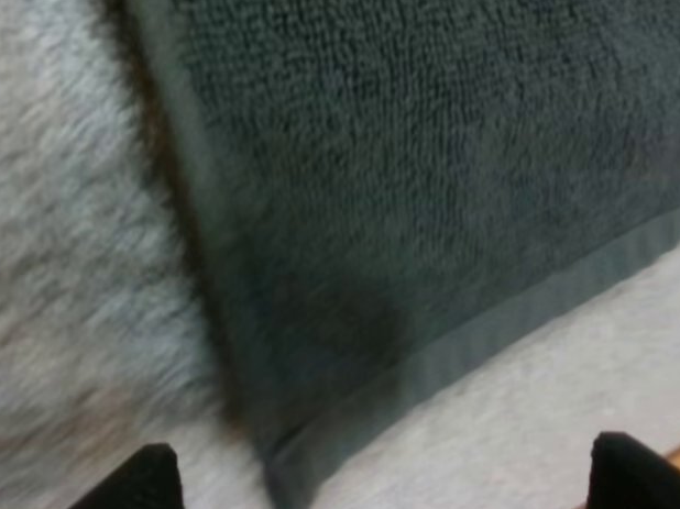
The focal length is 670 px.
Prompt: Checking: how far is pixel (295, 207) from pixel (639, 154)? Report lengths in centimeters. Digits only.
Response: 11

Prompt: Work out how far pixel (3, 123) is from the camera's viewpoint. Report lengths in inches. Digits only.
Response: 4

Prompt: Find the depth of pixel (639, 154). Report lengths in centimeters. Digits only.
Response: 19

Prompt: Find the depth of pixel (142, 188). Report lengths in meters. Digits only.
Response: 0.11

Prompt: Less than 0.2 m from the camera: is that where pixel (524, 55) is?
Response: yes

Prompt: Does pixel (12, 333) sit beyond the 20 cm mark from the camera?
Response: no

